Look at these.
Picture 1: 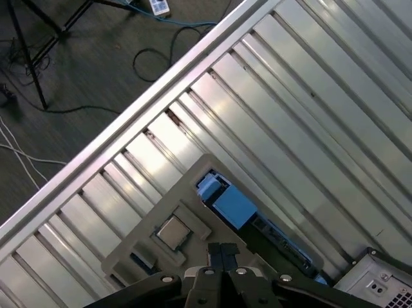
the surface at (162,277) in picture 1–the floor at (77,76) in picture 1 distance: 129cm
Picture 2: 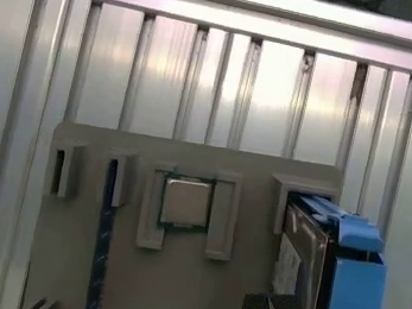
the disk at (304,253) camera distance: 22cm
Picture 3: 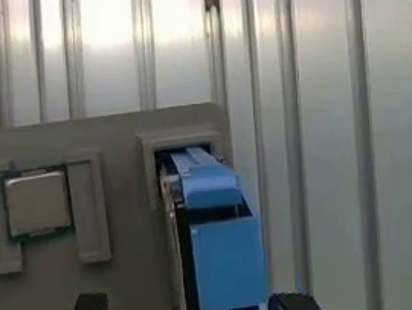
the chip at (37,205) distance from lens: 32cm
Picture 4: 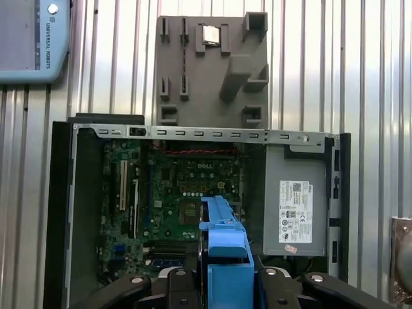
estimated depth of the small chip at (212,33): 47cm
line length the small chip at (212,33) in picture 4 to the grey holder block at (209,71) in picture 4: 7cm
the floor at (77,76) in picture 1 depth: 118cm
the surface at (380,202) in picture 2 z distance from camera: 34cm
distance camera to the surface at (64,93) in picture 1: 118cm
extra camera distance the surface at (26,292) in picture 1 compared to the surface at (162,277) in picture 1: 22cm
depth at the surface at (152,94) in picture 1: 34cm
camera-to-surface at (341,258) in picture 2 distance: 18cm
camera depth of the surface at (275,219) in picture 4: 32cm
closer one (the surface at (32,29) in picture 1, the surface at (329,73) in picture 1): The surface at (329,73) in picture 1
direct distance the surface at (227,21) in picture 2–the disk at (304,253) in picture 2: 19cm
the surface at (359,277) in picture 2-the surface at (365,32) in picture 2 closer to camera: The surface at (359,277) in picture 2
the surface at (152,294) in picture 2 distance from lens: 34cm
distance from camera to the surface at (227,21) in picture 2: 34cm
